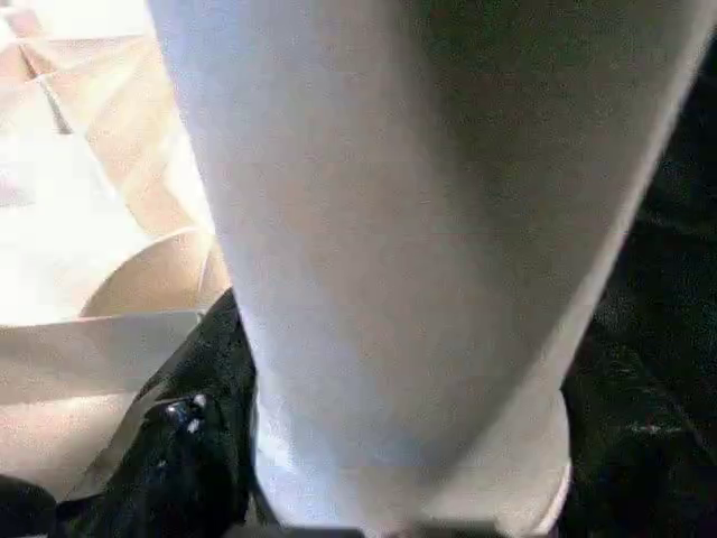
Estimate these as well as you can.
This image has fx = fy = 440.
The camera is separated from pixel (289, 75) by 39 millimeters.
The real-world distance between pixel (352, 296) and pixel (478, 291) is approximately 14 millimeters.
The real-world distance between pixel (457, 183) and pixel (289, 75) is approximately 18 millimeters.
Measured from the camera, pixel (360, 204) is 45 millimeters away.
